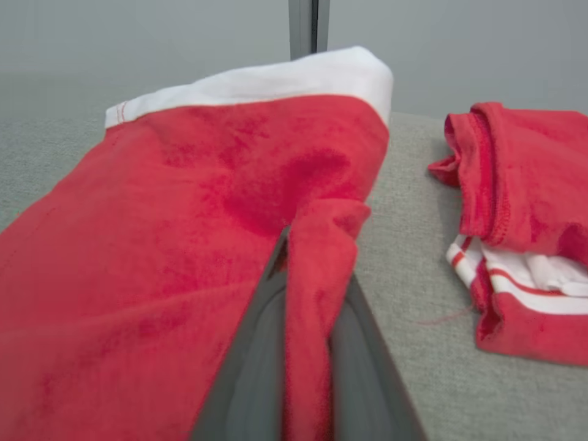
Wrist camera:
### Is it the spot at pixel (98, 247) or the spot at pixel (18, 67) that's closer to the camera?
spot at pixel (98, 247)

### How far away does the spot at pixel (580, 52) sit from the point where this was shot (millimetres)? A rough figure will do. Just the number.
397

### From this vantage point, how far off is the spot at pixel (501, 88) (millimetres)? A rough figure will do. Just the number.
467

